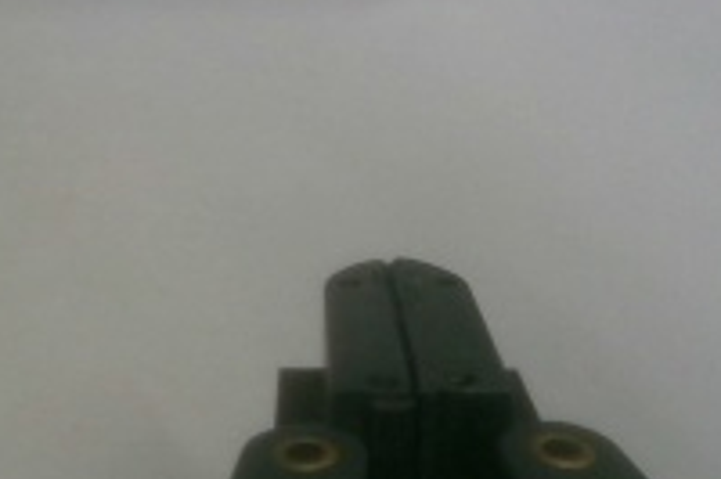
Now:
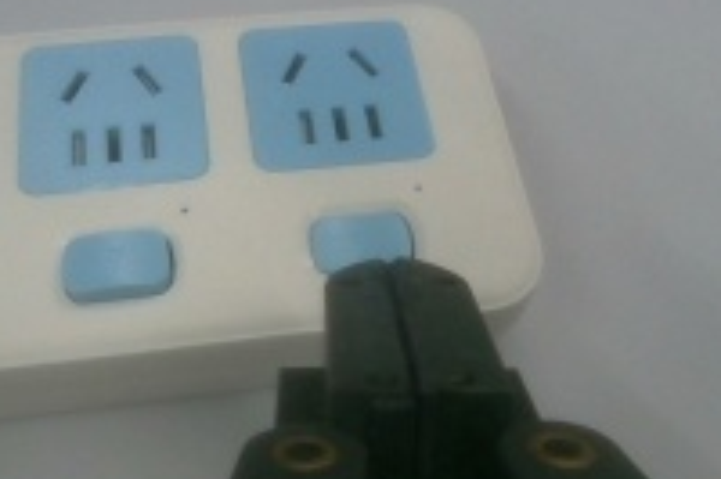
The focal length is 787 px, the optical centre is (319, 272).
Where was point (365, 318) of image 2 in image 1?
on the gripper
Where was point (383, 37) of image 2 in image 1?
out of view
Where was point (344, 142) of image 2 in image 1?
out of view
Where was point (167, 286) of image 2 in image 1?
out of view
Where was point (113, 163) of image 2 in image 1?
out of view
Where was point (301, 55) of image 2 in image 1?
out of view
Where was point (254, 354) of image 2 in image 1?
out of view
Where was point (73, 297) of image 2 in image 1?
out of view
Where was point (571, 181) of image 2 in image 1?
out of view
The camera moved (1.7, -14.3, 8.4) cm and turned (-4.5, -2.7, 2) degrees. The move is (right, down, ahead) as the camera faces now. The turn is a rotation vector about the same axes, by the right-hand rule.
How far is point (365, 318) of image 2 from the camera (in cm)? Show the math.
Match in image 1: it moves with the camera, so can't triangulate
Depth by eye ≈ 9.4 cm
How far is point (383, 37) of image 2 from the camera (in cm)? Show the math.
Match in image 1: out of view, so can't triangulate
Depth by eye ≈ 16.0 cm
